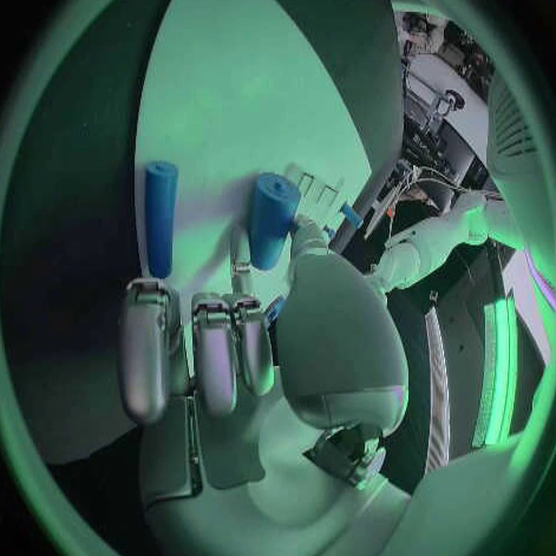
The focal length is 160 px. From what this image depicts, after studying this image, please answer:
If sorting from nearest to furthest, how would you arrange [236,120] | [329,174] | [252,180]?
[236,120]
[252,180]
[329,174]

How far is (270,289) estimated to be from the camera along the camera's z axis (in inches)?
10.99

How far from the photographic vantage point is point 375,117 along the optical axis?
0.16m

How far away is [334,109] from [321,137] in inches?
0.99

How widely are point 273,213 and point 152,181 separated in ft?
0.24

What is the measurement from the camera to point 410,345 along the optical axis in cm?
147.3

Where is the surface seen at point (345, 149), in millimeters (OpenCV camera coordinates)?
(82, -124, 159)

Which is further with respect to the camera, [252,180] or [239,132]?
[252,180]

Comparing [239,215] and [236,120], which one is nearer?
[236,120]

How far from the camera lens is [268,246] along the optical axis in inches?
4.90

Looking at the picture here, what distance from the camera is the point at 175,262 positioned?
3.80 inches

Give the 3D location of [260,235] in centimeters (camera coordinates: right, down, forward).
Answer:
(-1.3, -2.6, 11.9)

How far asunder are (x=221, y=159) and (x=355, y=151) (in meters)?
0.20

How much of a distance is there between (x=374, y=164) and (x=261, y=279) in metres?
0.31

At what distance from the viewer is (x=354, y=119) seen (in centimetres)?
13.2

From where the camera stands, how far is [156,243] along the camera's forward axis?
0.06 metres

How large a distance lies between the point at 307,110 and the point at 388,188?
163.0 centimetres

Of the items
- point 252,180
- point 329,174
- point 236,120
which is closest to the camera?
point 236,120

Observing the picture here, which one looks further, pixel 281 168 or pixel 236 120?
pixel 281 168

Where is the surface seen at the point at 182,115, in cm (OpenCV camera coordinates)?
(-4.2, -5.7, 4.8)

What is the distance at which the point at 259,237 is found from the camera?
0.12 meters

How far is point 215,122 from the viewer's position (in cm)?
6.1

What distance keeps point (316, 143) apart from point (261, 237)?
8.7cm
